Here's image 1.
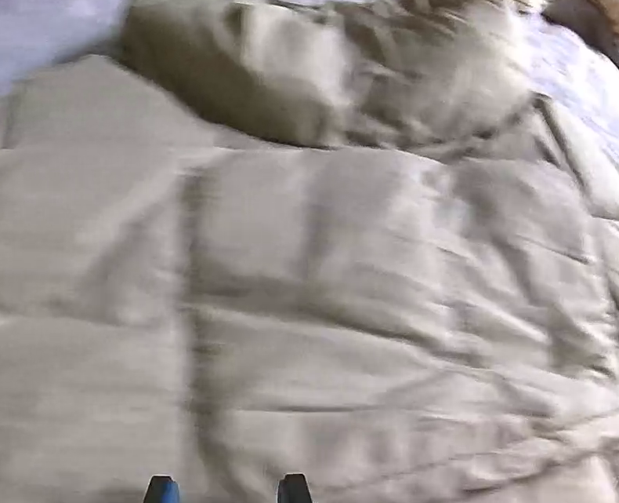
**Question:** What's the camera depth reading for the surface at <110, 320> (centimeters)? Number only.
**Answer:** 17.2

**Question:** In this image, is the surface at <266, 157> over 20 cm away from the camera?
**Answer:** yes

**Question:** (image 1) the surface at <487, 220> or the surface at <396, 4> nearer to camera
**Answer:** surface at <487, 220>

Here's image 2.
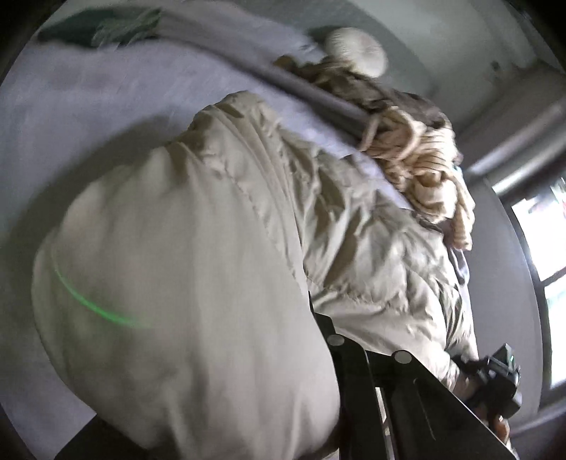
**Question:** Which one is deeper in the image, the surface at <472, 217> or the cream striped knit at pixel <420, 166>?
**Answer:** surface at <472, 217>

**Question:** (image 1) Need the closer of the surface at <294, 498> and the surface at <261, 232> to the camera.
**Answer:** surface at <294, 498>

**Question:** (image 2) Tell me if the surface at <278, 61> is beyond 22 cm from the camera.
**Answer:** yes

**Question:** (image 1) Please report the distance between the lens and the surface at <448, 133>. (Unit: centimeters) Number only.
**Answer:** 27.5

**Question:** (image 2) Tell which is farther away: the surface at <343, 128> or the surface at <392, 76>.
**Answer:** surface at <392, 76>

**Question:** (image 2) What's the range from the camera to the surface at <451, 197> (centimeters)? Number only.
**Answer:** 50.4

